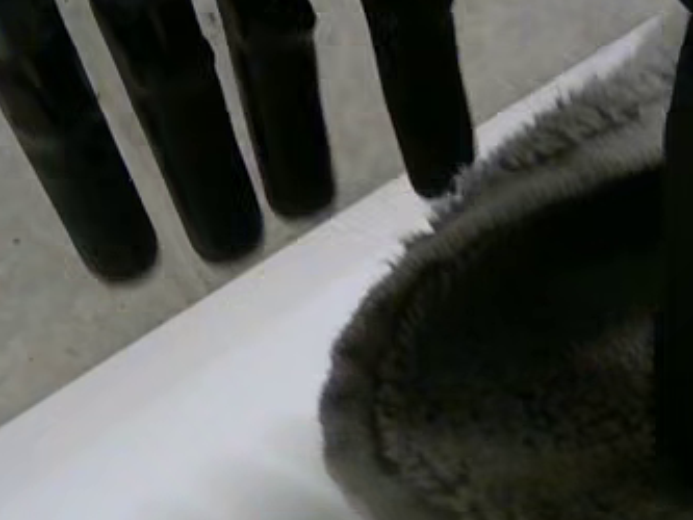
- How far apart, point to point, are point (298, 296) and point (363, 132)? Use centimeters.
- The real-world distance between point (298, 296) and point (363, 132) is approximately 17 cm.
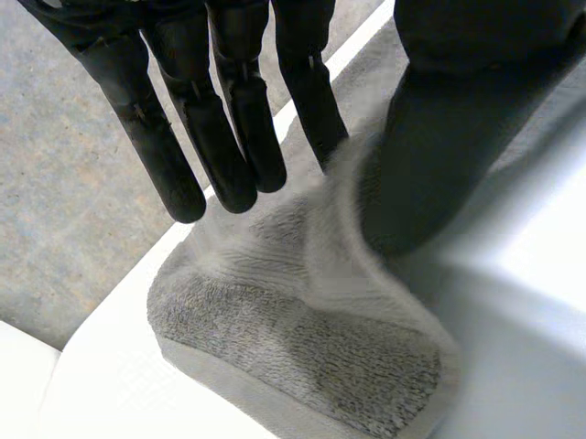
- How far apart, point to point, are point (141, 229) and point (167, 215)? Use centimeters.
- The real-world distance between point (141, 229) and point (167, 215) is approximately 5 cm.
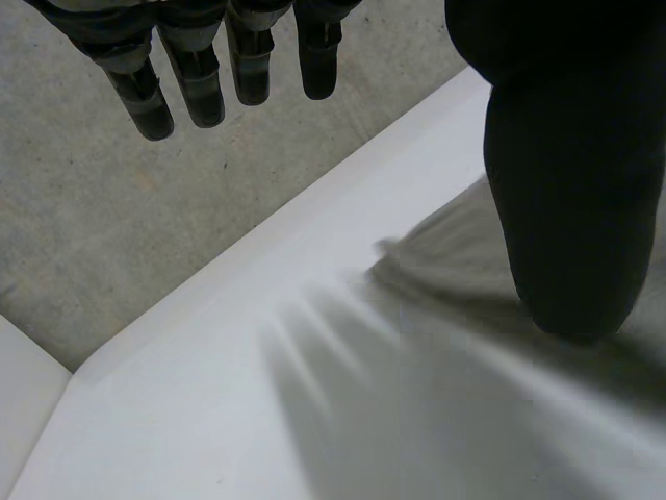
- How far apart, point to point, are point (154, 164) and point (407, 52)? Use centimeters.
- The real-world distance between point (154, 164) and point (407, 52) is approximately 43 cm.
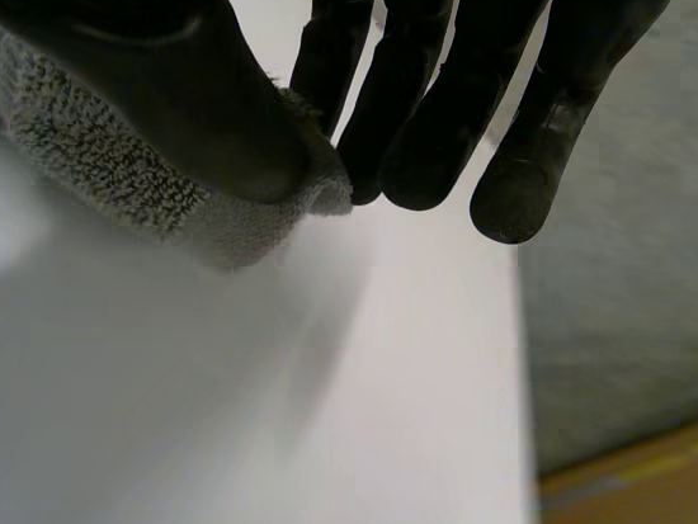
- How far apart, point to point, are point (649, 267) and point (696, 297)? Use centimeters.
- The real-world distance between point (649, 267) and point (696, 297) is approximately 8 cm.
